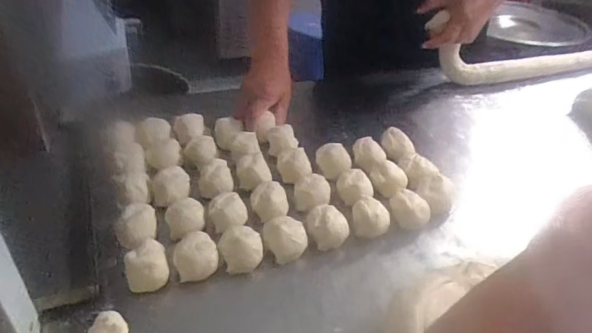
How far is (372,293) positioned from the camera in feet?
1.691

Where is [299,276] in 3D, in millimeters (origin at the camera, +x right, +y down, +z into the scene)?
(4, 127, 540)

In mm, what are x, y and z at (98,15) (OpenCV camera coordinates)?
(-486, -373, 1153)

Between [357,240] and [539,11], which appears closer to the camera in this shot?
[357,240]

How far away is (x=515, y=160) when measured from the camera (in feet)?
3.710

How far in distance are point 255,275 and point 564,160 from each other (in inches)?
38.74

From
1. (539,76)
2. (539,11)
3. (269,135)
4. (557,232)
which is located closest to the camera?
(557,232)

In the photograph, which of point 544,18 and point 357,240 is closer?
point 357,240

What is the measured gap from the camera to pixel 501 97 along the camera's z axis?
3.303 feet

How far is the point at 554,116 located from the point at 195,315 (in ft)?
3.256

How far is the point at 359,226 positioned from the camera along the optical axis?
58.0cm

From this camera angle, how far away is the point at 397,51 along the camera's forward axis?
0.979 meters

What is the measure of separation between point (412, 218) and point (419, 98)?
0.424 metres

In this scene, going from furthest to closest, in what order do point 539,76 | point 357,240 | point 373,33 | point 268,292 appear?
1. point 539,76
2. point 373,33
3. point 357,240
4. point 268,292

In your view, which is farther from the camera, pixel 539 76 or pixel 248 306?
pixel 539 76

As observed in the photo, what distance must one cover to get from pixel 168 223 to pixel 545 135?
0.959 metres

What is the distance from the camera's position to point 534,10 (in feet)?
7.793

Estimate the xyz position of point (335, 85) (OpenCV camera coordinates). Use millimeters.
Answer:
(79, -163, 940)

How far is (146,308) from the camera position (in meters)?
0.481

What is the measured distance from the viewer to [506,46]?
2.198 metres

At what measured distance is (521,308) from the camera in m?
0.280

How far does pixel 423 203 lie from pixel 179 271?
31.1cm

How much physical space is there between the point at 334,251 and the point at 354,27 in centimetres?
47.9
